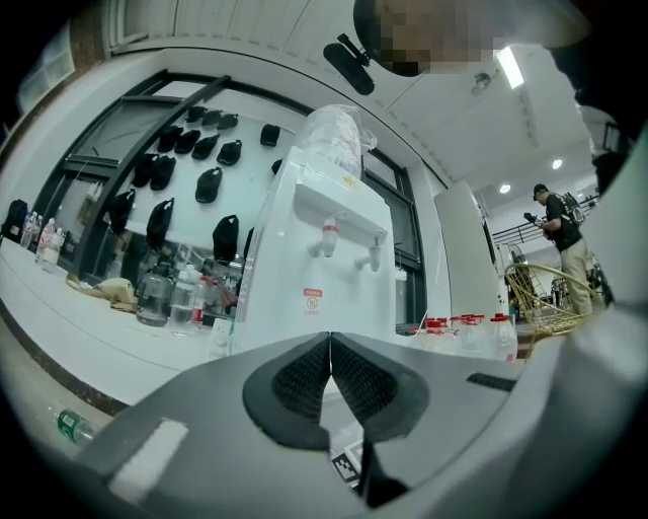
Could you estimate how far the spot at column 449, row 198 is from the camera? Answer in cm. About 136.9 cm.
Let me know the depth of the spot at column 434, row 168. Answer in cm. About 200.1 cm.
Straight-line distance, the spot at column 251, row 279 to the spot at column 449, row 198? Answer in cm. About 199.9 cm.
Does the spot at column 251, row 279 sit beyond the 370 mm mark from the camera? No.
